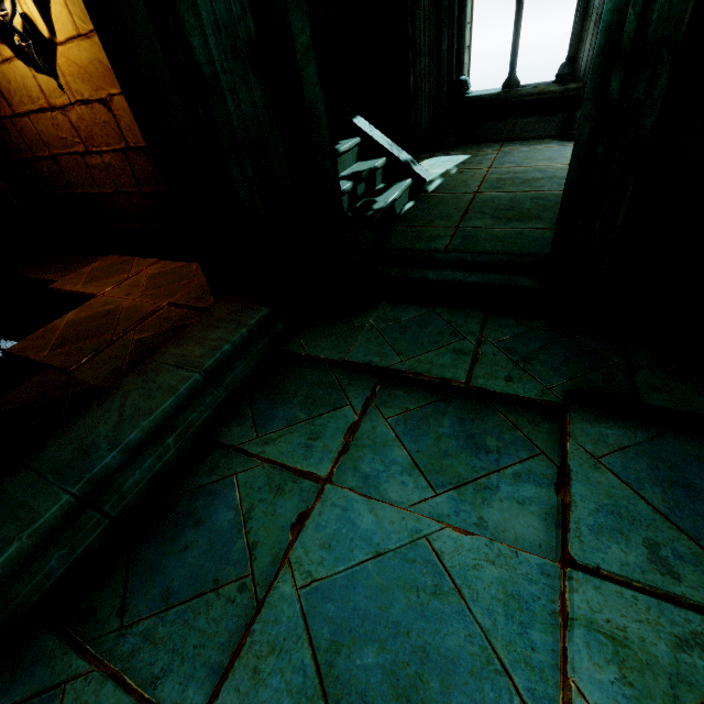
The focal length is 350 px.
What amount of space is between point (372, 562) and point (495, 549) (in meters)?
0.48

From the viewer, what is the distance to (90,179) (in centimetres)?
371

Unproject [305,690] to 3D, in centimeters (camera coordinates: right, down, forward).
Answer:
(-15, 108, 112)

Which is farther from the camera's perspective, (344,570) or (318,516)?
(318,516)

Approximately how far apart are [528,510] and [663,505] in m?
0.48

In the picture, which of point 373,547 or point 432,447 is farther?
point 432,447

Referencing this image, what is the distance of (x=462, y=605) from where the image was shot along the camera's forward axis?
48.7 inches

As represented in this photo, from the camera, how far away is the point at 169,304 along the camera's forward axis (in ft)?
10.3

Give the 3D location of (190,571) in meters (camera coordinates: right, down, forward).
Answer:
(-0.68, 0.92, 1.48)

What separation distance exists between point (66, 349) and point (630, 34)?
3942 mm

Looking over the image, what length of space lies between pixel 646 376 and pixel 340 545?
1.78m

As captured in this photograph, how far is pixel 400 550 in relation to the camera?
1402 mm

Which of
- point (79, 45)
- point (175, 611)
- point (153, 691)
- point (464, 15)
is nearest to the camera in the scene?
point (153, 691)

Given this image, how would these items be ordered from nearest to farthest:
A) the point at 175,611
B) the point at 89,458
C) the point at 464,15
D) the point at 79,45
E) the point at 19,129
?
the point at 175,611, the point at 89,458, the point at 79,45, the point at 19,129, the point at 464,15

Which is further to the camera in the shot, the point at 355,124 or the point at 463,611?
the point at 355,124

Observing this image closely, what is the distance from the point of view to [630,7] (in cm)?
151

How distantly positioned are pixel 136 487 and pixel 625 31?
3095 millimetres

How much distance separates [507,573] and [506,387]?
0.96 metres

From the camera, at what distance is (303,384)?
7.34 feet

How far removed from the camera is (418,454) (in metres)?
1.76

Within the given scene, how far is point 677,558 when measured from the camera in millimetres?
1225

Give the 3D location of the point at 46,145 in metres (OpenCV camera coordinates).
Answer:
(-3.18, -2.15, 3.66)

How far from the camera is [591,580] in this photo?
121 centimetres
